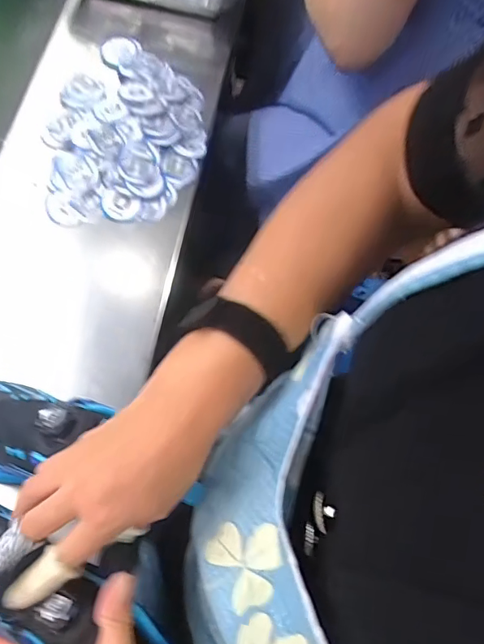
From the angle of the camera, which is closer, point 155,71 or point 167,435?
point 167,435

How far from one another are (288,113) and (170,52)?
18.3 cm

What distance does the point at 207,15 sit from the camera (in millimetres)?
766

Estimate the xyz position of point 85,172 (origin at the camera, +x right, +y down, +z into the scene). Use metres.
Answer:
(-0.187, -0.157, 0.583)

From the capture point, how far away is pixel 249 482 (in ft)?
0.91

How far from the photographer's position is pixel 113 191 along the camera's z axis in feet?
1.90

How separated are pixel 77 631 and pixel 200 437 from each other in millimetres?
147

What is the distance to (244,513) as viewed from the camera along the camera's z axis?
267 mm

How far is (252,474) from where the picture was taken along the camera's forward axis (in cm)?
27.7

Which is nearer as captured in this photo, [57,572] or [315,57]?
[57,572]

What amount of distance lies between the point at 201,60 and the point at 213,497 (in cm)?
65.9

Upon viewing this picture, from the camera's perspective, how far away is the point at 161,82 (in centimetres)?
66.8

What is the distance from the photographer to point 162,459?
250 mm

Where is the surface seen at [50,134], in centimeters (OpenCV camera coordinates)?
(-23.6, -20.8, 61.0)

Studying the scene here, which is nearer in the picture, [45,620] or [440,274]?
[440,274]

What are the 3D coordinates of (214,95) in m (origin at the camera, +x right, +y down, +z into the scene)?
(-0.050, -0.255, 0.691)

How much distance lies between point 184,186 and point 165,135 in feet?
0.20

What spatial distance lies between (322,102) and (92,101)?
298 millimetres

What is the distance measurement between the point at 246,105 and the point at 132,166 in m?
0.60

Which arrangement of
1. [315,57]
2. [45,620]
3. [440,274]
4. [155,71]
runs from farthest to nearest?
[315,57] > [155,71] > [45,620] > [440,274]

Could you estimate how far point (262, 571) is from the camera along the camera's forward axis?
0.24m

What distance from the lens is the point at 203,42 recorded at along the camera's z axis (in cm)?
79.1

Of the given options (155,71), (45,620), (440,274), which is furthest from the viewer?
(155,71)
